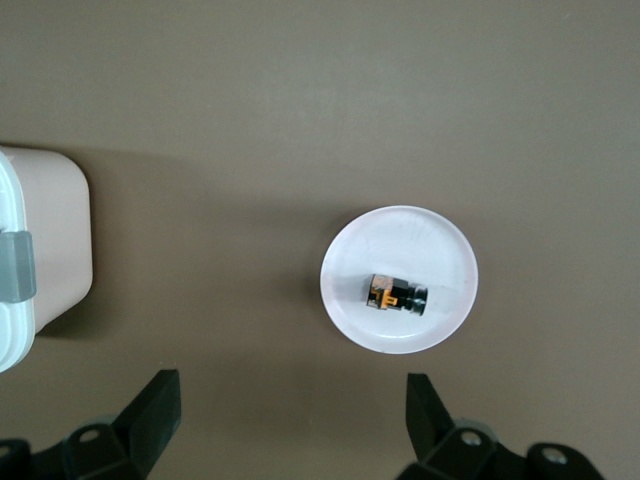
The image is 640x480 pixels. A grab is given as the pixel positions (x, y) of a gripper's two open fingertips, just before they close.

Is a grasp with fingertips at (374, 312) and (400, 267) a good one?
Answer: Yes

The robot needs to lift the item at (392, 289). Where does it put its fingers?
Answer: [[391, 310], [399, 271]]

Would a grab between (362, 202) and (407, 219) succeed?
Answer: No

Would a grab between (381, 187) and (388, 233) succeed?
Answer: Yes

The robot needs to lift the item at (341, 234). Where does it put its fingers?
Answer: [[452, 271], [485, 269]]

